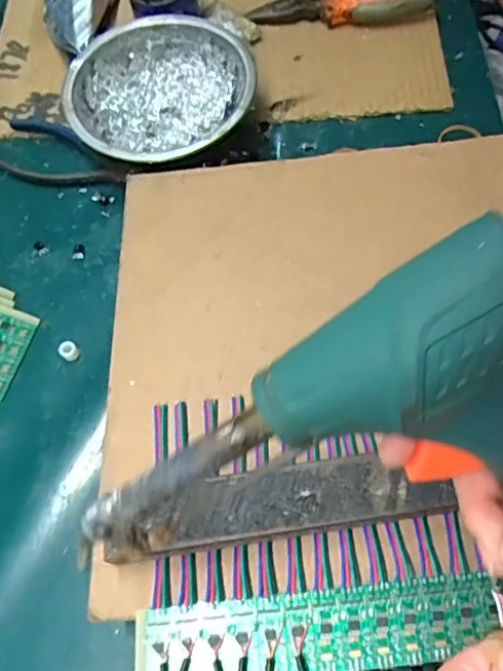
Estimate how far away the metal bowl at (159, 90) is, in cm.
40.9
